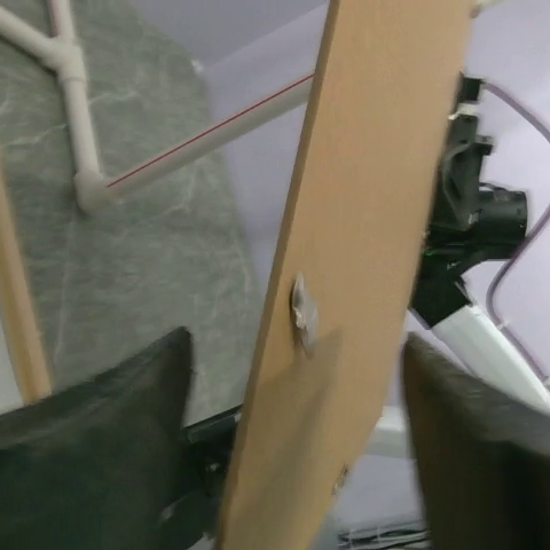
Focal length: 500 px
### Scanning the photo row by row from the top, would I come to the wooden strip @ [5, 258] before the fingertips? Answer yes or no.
Yes.

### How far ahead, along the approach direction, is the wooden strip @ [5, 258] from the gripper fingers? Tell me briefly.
0.212m forward.

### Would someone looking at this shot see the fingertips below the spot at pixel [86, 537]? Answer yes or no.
No.

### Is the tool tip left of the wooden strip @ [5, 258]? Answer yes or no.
no

